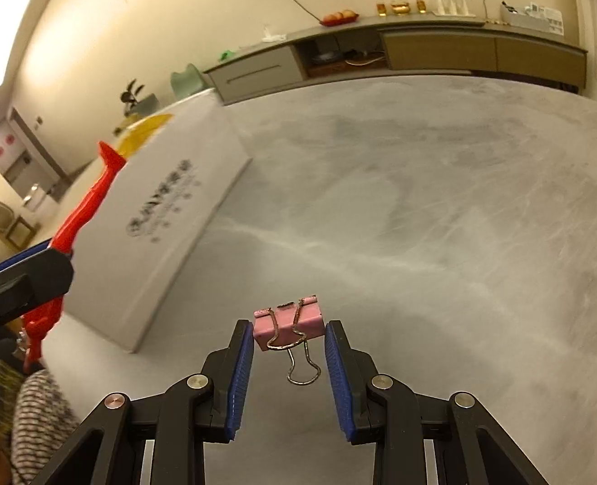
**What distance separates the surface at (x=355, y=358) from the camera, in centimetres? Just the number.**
9.4

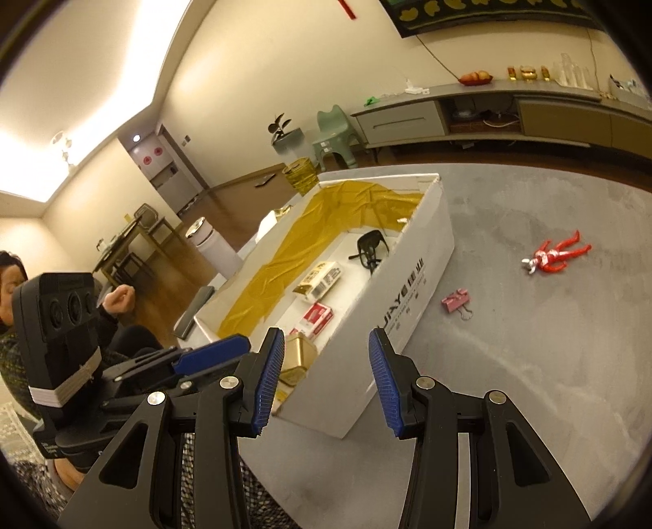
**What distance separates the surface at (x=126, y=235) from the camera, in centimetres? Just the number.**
251.7

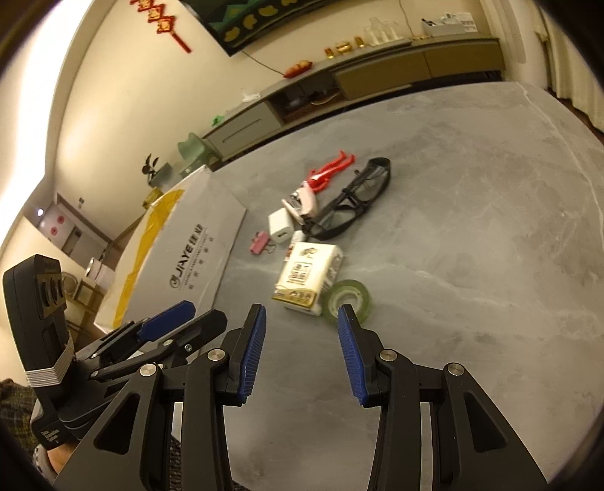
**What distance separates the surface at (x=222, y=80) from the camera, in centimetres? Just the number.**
147.3

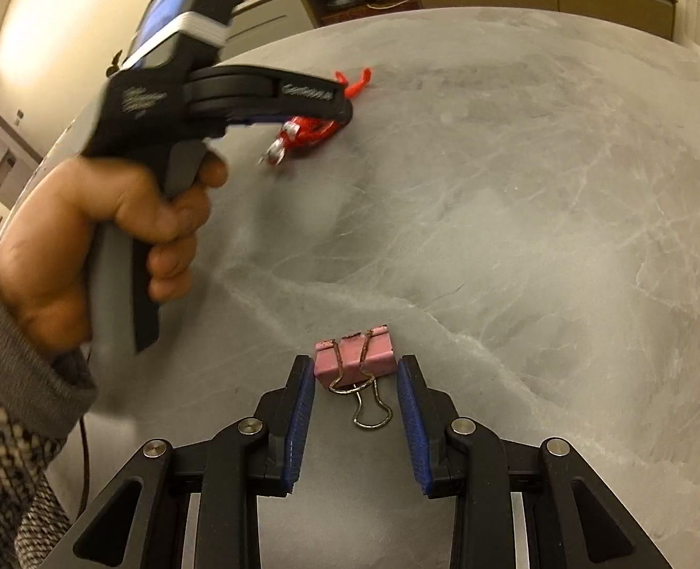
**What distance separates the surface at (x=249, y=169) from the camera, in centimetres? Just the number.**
23.6

